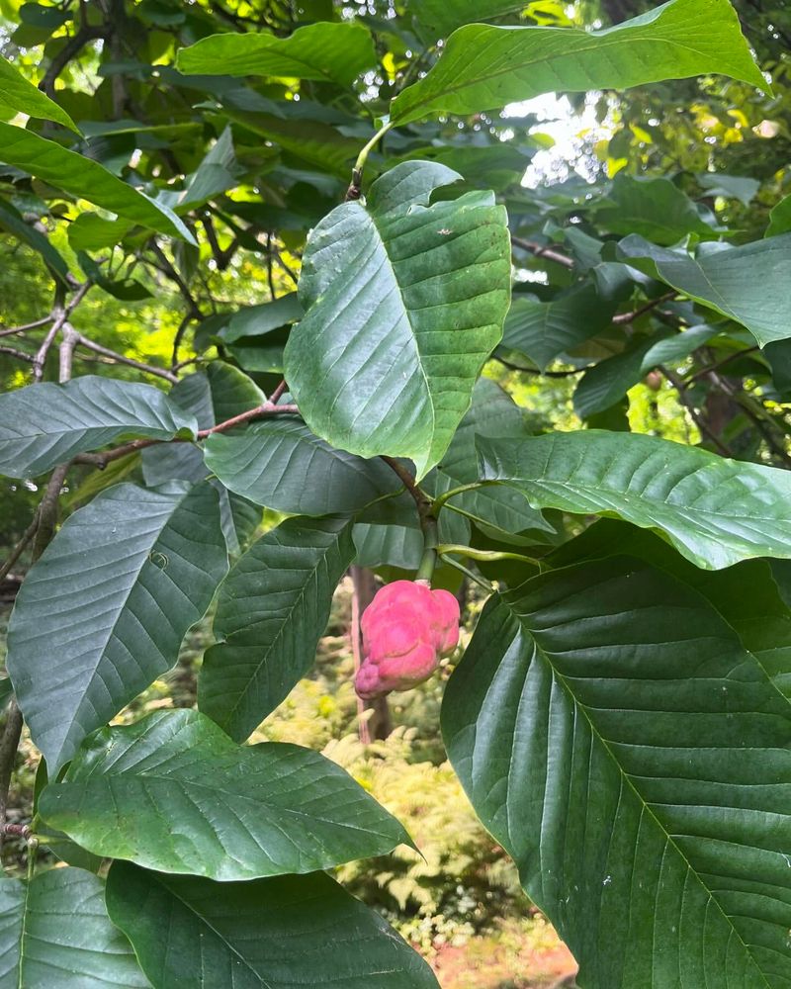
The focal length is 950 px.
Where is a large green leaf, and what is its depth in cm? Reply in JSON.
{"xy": [214, 802], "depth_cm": 42.0}
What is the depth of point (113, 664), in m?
0.469
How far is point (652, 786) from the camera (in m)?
0.417
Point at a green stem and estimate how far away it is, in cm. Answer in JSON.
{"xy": [428, 549], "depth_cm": 48.1}
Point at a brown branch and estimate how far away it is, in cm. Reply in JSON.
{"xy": [199, 435], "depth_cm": 56.8}
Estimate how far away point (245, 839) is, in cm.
40.6
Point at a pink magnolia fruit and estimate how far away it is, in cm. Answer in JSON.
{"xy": [405, 636], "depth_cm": 43.7}
